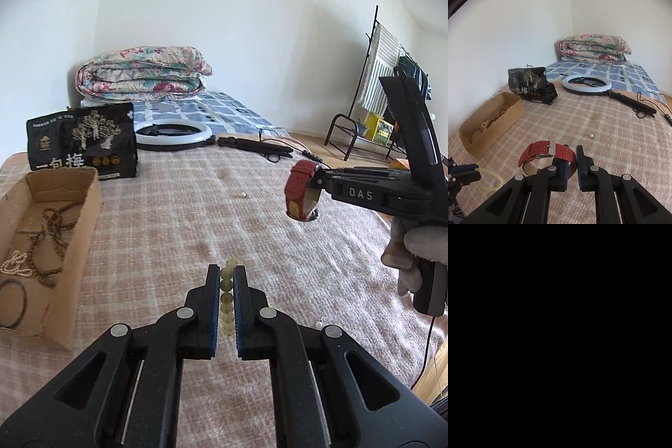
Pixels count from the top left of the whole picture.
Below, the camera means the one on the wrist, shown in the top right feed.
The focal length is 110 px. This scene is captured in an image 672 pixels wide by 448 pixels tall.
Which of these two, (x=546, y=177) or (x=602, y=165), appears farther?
(x=602, y=165)

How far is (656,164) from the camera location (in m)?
0.16

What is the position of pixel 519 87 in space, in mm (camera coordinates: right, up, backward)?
(-181, 109, -445)

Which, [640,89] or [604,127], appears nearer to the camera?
[604,127]

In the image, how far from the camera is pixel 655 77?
3.303ft

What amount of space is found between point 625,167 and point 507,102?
50.5 centimetres

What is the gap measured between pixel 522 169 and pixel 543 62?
3.162ft

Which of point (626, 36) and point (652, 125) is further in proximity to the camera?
point (626, 36)

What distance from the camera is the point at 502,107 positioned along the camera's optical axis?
0.43m

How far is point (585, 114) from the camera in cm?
34.5

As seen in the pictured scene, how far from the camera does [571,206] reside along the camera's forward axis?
14.1 centimetres

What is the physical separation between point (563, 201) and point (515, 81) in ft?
1.55

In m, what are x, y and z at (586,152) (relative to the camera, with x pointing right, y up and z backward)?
(0.063, -0.098, -0.235)

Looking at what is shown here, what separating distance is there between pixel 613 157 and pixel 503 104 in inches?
18.94

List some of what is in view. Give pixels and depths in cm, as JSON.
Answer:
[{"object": "red watch strap", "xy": [549, 150], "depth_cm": 8.9}]

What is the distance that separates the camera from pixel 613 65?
0.89 meters

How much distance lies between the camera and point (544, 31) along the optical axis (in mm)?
797

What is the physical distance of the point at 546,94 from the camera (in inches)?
15.14
